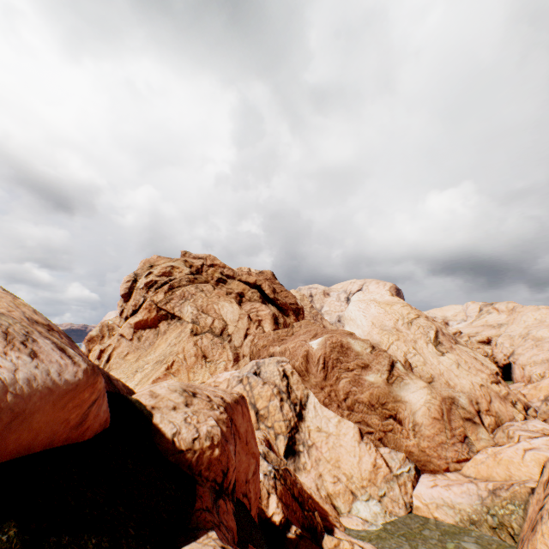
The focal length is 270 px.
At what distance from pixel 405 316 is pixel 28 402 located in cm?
3788

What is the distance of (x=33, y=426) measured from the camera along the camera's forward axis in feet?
11.3

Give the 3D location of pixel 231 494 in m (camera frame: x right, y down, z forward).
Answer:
(-1.07, 5.45, 6.80)

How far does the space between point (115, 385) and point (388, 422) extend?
82.6ft

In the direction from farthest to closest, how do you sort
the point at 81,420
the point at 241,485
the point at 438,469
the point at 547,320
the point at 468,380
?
1. the point at 547,320
2. the point at 468,380
3. the point at 438,469
4. the point at 241,485
5. the point at 81,420

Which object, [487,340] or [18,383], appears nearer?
[18,383]

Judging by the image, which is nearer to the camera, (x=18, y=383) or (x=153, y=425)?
(x=18, y=383)

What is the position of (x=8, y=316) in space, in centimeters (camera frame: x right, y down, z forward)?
(-450, 70, 464)

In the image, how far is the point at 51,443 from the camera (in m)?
3.75

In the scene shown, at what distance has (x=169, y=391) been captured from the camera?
7.98m

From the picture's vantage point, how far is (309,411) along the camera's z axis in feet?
88.1

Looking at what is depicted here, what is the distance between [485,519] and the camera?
18.3 metres

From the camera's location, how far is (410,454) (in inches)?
955

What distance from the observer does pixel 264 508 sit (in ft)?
45.9

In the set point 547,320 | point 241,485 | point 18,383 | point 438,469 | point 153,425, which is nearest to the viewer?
point 18,383

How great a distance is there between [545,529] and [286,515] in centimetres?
1147

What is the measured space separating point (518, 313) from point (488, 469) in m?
61.8

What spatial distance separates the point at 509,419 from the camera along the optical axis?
2777 centimetres

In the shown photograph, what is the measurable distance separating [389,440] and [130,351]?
31699 mm

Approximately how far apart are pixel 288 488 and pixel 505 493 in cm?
1445

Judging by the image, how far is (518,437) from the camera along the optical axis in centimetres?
2288

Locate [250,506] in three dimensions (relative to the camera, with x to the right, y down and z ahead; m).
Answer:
(-0.76, 7.25, 8.58)

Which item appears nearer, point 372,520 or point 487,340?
point 372,520
